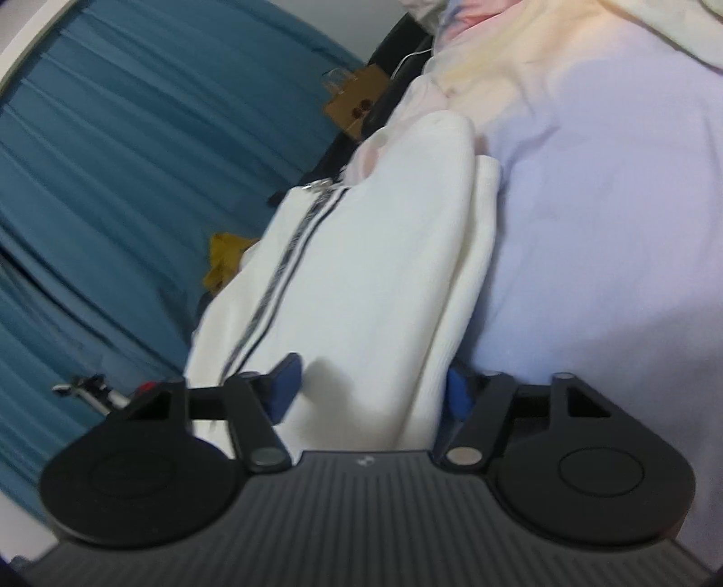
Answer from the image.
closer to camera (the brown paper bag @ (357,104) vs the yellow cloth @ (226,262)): the yellow cloth
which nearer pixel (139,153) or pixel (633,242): pixel (633,242)
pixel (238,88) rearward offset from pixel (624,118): 1.217 meters
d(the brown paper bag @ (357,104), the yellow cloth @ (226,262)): 0.826 meters
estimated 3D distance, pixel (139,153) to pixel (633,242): 1.640 meters
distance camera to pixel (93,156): 1.065 meters
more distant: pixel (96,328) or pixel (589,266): pixel (96,328)
